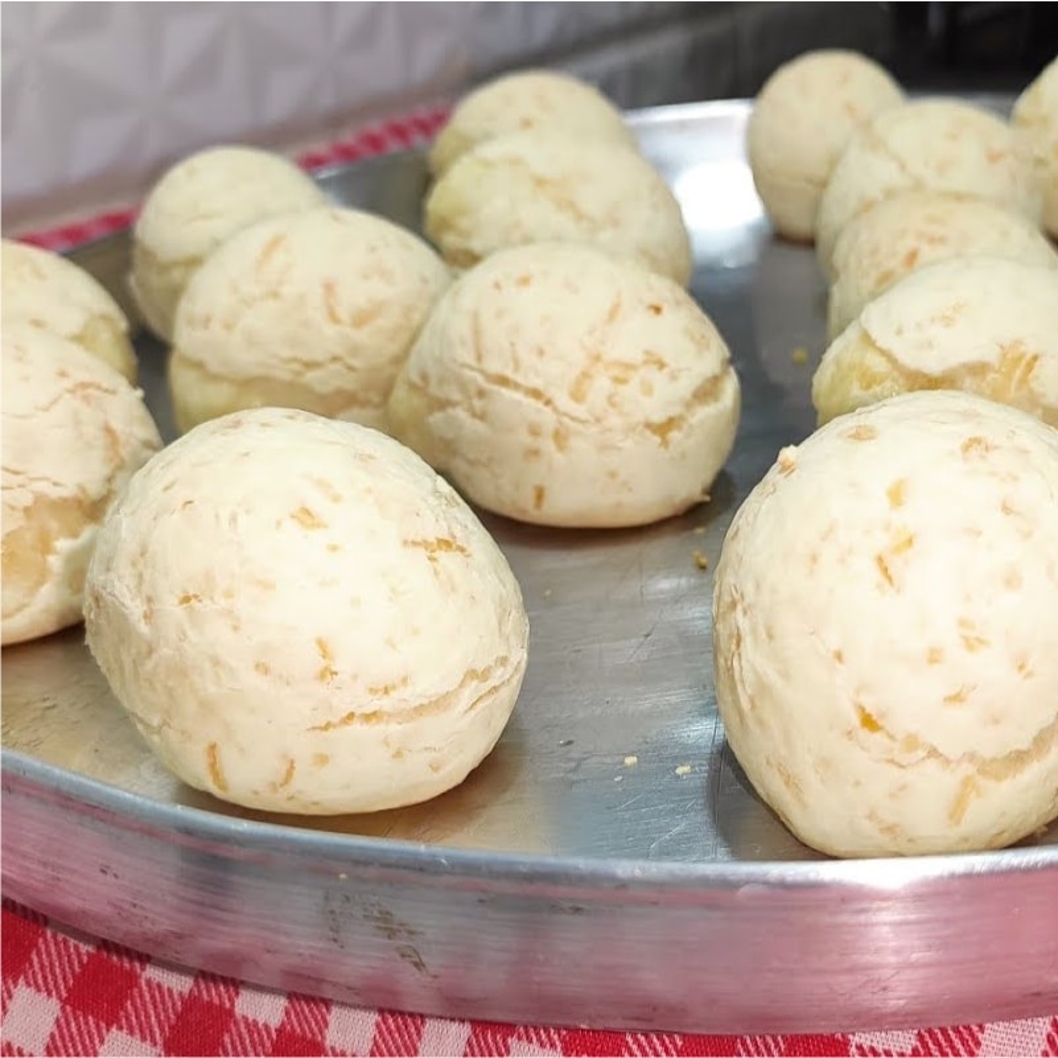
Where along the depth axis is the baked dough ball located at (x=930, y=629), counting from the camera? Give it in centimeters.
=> Around 30.8 centimeters.
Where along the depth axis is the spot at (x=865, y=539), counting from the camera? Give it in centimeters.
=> Around 31.2 centimeters.
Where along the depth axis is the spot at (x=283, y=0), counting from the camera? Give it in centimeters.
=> Around 55.9 centimeters.
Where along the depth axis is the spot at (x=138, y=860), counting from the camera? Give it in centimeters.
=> Around 31.2 centimeters.
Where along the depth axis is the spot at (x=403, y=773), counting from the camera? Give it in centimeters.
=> Around 32.9 centimeters.
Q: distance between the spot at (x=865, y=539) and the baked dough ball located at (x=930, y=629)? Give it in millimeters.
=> Around 14 millimeters.
